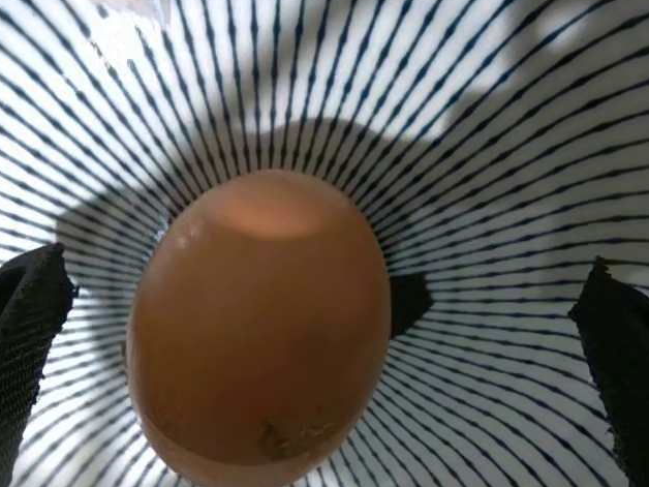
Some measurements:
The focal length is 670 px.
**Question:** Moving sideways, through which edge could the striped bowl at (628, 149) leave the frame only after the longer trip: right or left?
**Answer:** left

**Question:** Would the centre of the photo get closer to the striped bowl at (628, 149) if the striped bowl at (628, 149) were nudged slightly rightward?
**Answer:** no

